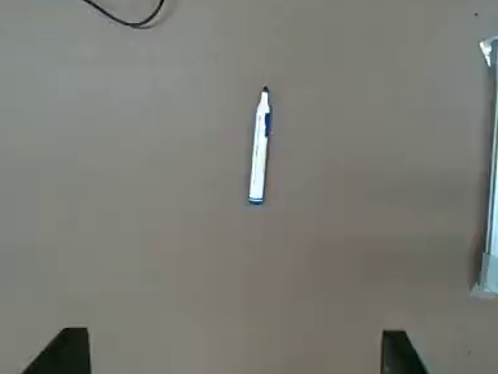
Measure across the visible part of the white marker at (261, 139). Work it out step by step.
True size ≈ 13.8 cm
Opposite edges: (256, 204), (266, 85)
Size in pixels = √((266 - 256)² + (204 - 85)²) = 119 px
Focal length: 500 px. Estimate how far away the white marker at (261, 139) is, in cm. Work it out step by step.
Distance = focal length × true size / size in pixels = 500 × 13.8 / 119 = 58.0 cm
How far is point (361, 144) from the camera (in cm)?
58.1
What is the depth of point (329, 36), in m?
0.570
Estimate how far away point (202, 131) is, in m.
0.586
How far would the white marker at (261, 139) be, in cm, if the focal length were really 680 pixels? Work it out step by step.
Distance = focal length × true size / size in pixels = 680 × 13.8 / 119 = 78.9 cm
